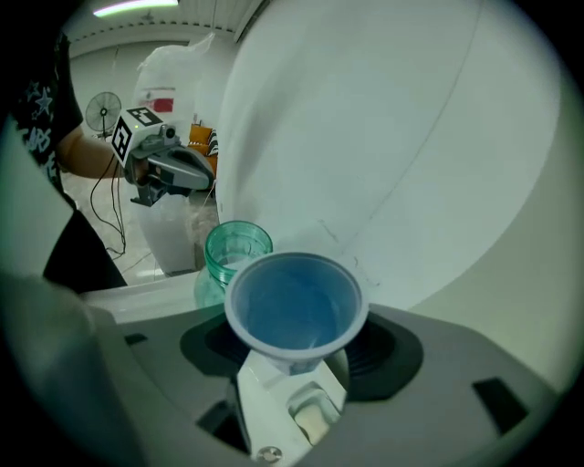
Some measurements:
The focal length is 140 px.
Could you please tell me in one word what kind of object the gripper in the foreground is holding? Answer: Cup
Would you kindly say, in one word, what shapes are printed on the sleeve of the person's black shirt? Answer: Stars
So how much further back is the point at <311, 161> than the blue cup at <294, 301>, then? Answer: It's 10.2 centimeters deeper.
Which object lies further away from the lens, the point at <223, 129> or the point at <384, 163>? Answer: The point at <223, 129> is the more distant one.
What's the z-distance of the point at <171, 274> from the camera? Answer: It's about 83.1 centimeters away.
I'd like to know the distance between the point at <171, 274> and the blue cup at <294, 301>. Answer: Around 124.4 centimeters, point to point.
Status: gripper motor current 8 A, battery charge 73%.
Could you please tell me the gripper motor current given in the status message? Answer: 8 A
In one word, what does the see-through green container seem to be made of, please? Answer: Plastic
